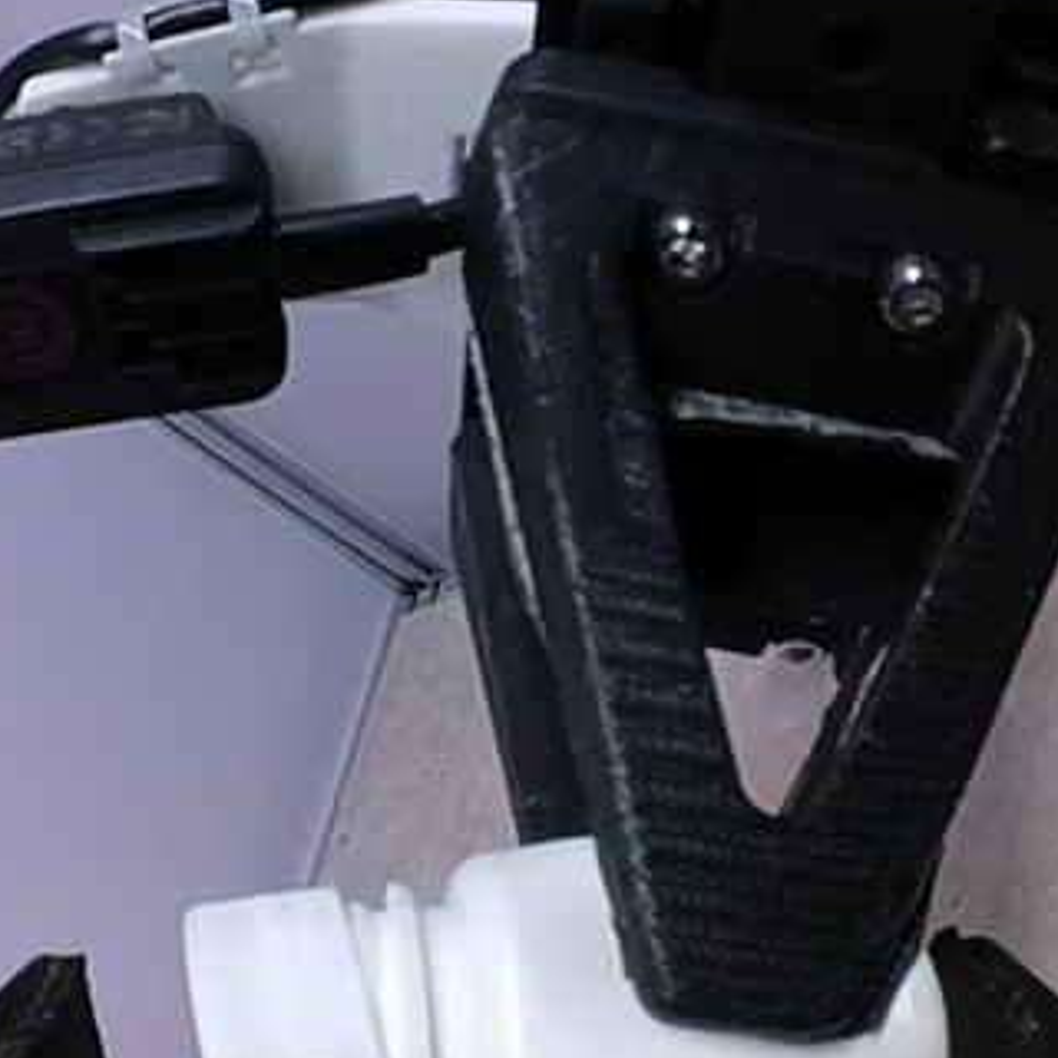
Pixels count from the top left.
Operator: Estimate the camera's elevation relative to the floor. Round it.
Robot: Approx. 39 centimeters
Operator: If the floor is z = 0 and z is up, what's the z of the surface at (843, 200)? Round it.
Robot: Approx. 34 centimeters
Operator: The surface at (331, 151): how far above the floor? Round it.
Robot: Approx. 37 centimeters
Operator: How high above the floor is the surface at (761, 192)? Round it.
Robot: Approx. 35 centimeters
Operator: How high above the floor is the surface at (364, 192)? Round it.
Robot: Approx. 36 centimeters
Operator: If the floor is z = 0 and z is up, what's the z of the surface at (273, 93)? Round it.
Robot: Approx. 38 centimeters
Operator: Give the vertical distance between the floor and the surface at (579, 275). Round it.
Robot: Approx. 36 centimeters
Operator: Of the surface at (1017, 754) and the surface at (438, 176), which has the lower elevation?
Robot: The surface at (1017, 754)
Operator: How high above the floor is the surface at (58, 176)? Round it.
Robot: Approx. 40 centimeters
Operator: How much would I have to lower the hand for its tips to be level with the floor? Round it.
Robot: Approx. 33 centimeters
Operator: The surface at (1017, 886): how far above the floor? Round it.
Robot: Approx. 0 centimeters
